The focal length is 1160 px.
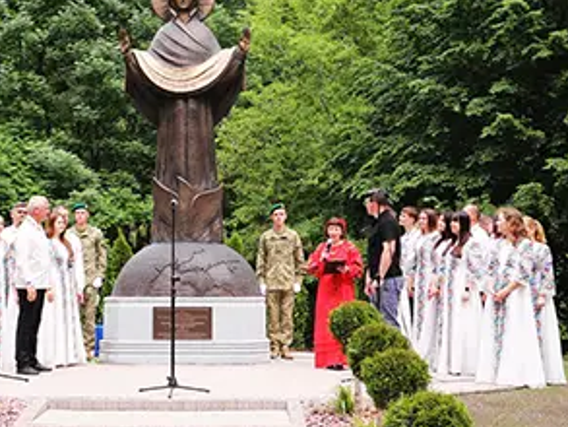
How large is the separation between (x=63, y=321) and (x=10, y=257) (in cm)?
139

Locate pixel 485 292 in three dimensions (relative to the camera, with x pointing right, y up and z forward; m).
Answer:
(2.38, -0.92, 14.06)

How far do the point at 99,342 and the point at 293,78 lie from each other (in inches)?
540

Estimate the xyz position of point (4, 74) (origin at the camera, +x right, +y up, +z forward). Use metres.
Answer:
(-7.35, 3.64, 29.87)

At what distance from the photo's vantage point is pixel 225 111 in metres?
17.5

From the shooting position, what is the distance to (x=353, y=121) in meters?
26.5

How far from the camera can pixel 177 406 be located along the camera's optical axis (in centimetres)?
1147

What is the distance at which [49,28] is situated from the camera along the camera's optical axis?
29.8m

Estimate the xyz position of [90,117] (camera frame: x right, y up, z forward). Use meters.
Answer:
(-5.04, 2.49, 29.71)

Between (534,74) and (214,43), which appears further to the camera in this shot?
(534,74)

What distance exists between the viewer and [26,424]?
35.0ft

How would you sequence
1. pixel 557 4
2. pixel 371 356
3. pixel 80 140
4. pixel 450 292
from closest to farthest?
pixel 371 356 → pixel 450 292 → pixel 557 4 → pixel 80 140

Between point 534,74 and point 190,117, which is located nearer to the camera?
point 190,117

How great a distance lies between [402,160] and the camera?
24073mm

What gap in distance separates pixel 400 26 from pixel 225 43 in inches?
345

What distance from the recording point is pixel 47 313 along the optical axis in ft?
50.3

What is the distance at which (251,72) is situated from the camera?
1265 inches

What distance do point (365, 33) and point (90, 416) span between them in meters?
19.8

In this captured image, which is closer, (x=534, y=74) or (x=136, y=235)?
(x=534, y=74)

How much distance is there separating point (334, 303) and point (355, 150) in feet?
34.5

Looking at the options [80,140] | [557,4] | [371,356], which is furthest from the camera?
[80,140]

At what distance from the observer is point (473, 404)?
1204 cm

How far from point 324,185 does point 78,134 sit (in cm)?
789
